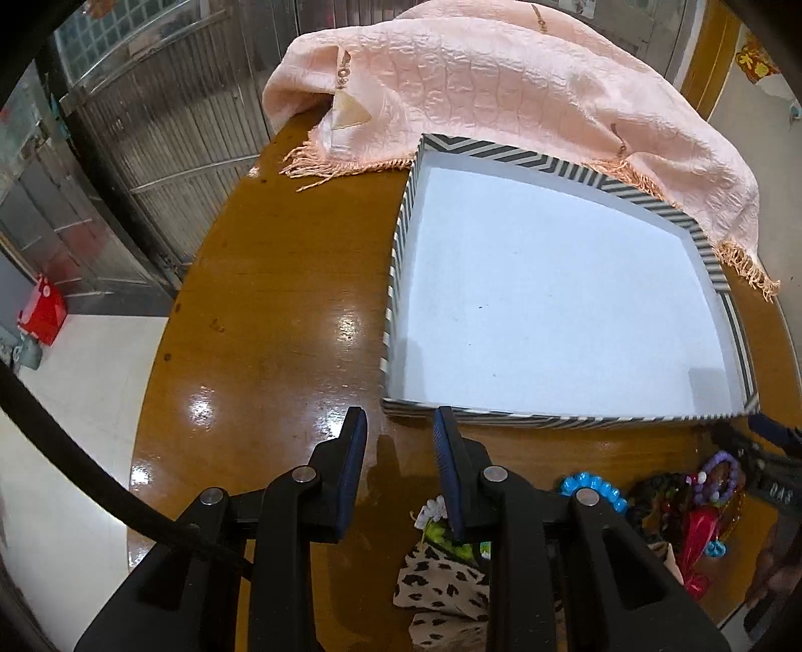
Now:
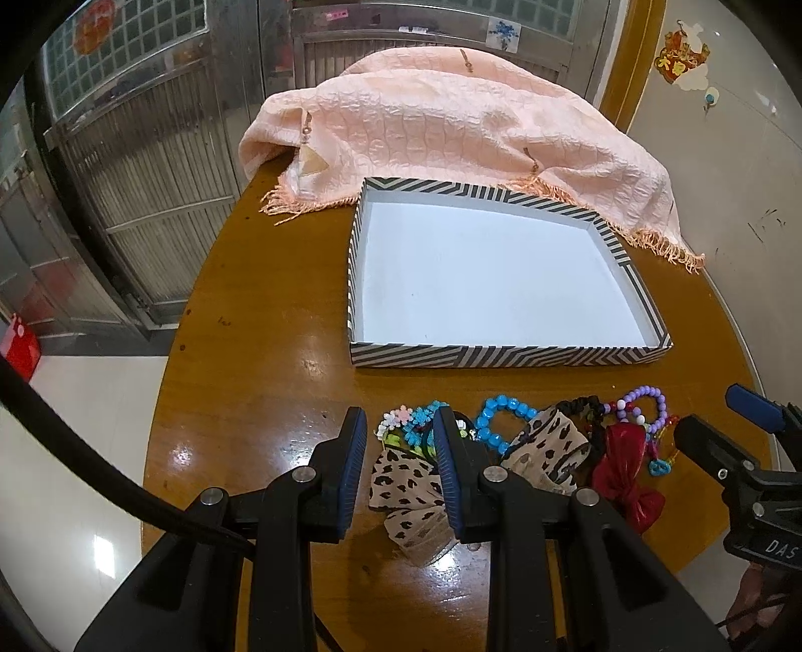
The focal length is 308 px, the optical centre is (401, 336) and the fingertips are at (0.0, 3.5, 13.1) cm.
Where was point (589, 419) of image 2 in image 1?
[668, 497]
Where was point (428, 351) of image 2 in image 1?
[504, 419]
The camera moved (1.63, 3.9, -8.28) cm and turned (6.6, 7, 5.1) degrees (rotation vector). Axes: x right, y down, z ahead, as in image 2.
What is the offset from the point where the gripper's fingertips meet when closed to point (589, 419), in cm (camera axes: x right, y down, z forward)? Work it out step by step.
Match in image 1: (668, 497)
Lens distortion: too large to triangulate
Depth ≈ 21.7 cm
Right of the camera ≈ 15.8 cm
Down from the camera ≈ 6.9 cm
Offset = (right, down, depth) - fingertips = (15.8, 6.9, 21.7) - (0.0, 3.5, 13.1) = (15.8, 3.4, 8.6) cm
Between the fingers? no
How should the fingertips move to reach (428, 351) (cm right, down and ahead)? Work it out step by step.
Match in image 1: (504, 419)
Lens distortion: small
With the camera's turn undone = (504, 419) rotated by (-6.6, -7, -5.1) degrees = (475, 447)
Parallax in y = 447 - 351 = 96 px
Pixels from centre = 447 - 336 = 111 px
Depth = (focal length × move down - pixels from centre × move ahead) / parallax = (308 × 3.9 - 111 × (-8.28)) / 96 = (1201.2 - (-919.08)) / 96 = 2120.28 / 96 = 22.1 cm
Right of the camera = (x - centre x) × depth / focal length = (428 - 401) × 22.1 / 308 = 1.9 cm
Down from the camera = (y - centre y) × depth / focal length = (351 - 336) × 22.1 / 308 = 1.1 cm
Offset = (right, down, depth) - fingertips = (1.9, 1.1, 22.1) - (0.0, 3.5, 13.1) = (1.9, -2.4, 9.0) cm
Between the fingers? no
